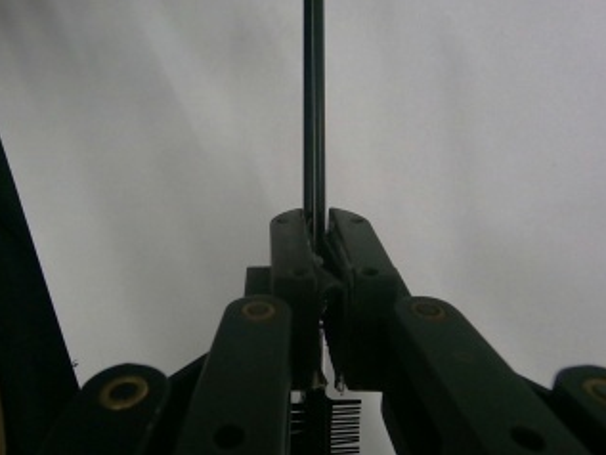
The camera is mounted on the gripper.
[request] At what distance from the camera does the thin black rod at (314, 104) appear, in centimeters?
[reply] Looks like 10.9 centimetres.
[request] Which one is deeper in the image, the spot at pixel (373, 20) or the spot at pixel (151, 369)?
[reply] the spot at pixel (373, 20)
[request] Check whether the distance from the camera to the spot at pixel (262, 35) exceeds 40 centimetres.
[reply] no
[request] What's the distance to the spot at pixel (85, 436) from the camera position, in centimeters?
[reply] 4.8 centimetres from the camera.
[request] Looking at this photo, what's the depth of the spot at pixel (48, 159), in centimeters?
[reply] Roughly 21.4 centimetres.
